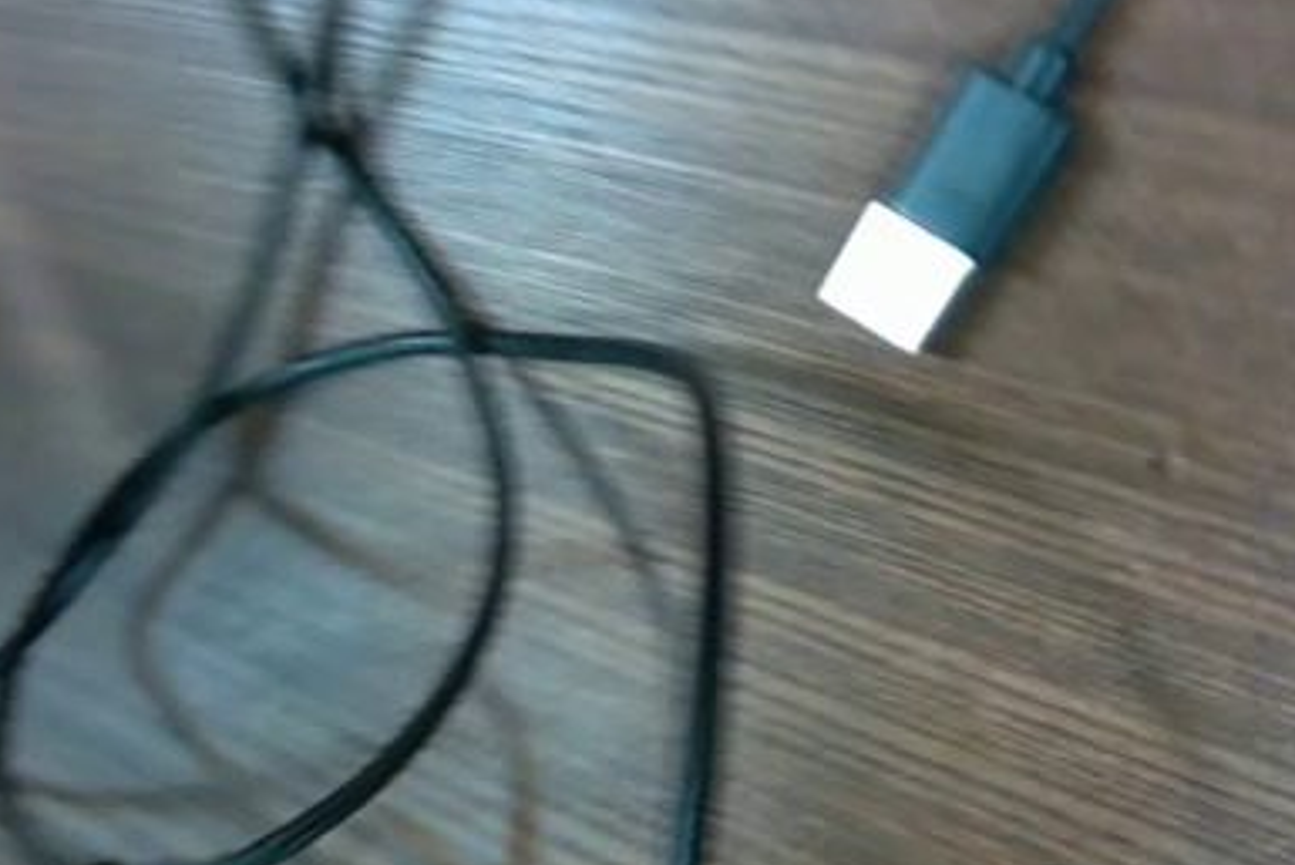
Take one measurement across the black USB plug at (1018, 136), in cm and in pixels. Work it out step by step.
True span ~ 1.4 cm
Edges: (955, 88), (1057, 165)
Span in the image = sqrt((1057 - 955)**2 + (165 - 88)**2) = 128 px
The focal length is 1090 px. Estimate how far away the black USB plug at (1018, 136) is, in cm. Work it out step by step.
Depth = focal length * true span / span in the image = 1090 * 1.4 / 128 = 11.9 cm
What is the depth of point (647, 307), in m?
0.142
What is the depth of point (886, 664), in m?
0.138
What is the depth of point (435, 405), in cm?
15.9
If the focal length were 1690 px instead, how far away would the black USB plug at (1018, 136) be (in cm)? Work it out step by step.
Depth = focal length * true span / span in the image = 1690 * 1.4 / 128 = 18.5 cm
